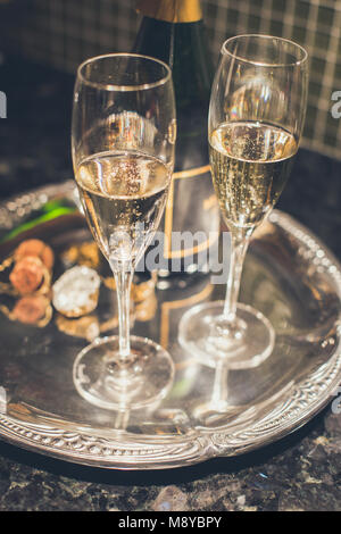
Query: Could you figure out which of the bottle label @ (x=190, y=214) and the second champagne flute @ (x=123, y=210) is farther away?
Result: Looking at the bottle label @ (x=190, y=214) and the second champagne flute @ (x=123, y=210), the one further back is the bottle label.
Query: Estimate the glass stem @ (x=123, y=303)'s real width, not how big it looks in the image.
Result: The physical width of the glass stem @ (x=123, y=303) comes out to 0.7 centimetres.
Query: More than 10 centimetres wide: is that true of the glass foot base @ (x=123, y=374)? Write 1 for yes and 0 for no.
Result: 0
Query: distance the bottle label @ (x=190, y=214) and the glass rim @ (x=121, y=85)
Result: Between the bottle label @ (x=190, y=214) and the glass rim @ (x=121, y=85), the distance is 15.1 centimetres.
